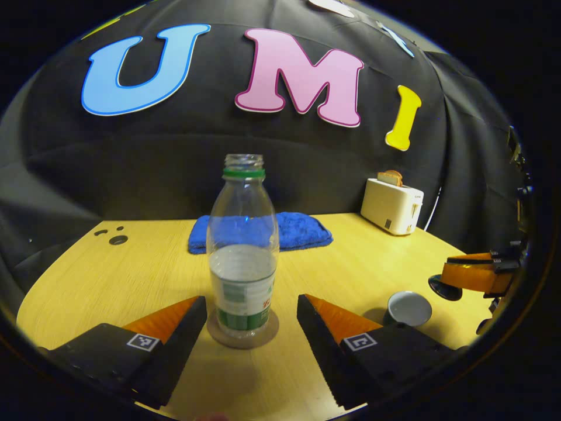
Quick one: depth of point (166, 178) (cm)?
40.5 centimeters

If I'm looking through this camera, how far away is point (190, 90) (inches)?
12.3 inches

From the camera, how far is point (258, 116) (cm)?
40.5 centimeters

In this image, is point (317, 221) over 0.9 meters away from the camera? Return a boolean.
false

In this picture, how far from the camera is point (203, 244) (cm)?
33.0 centimeters

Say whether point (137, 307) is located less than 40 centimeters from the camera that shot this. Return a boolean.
true

